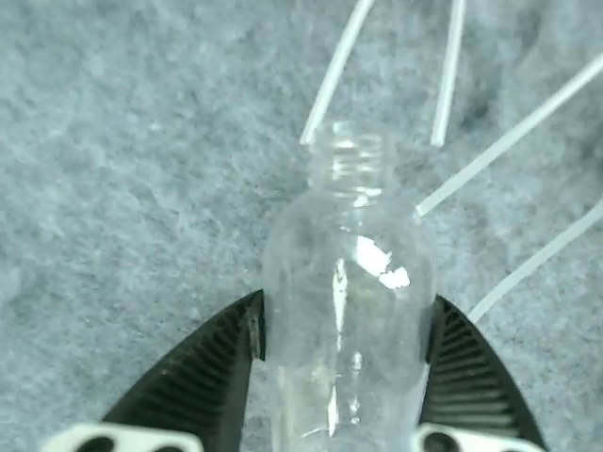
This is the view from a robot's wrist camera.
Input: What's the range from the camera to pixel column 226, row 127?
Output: Around 11.6cm.
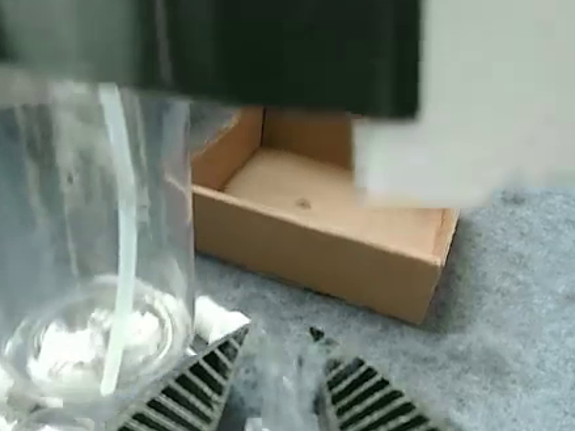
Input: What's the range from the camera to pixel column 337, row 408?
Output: Around 10.5cm.
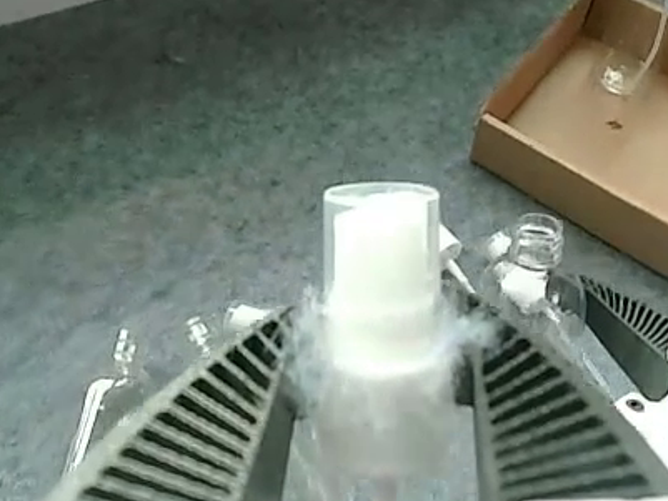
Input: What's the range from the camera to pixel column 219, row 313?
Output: Around 39.5cm.
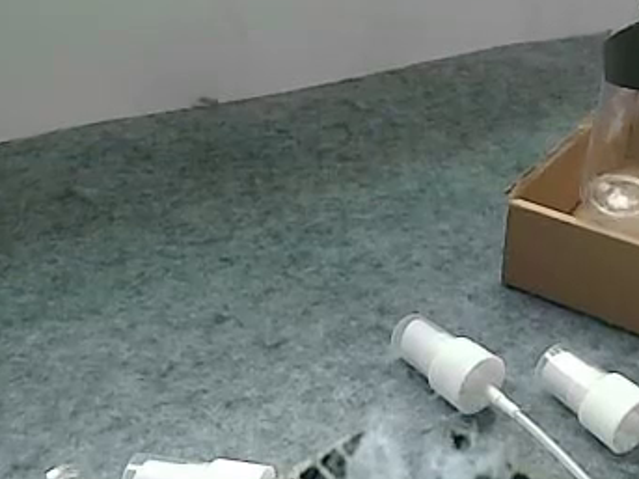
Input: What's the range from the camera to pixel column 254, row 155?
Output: Around 44.6cm.
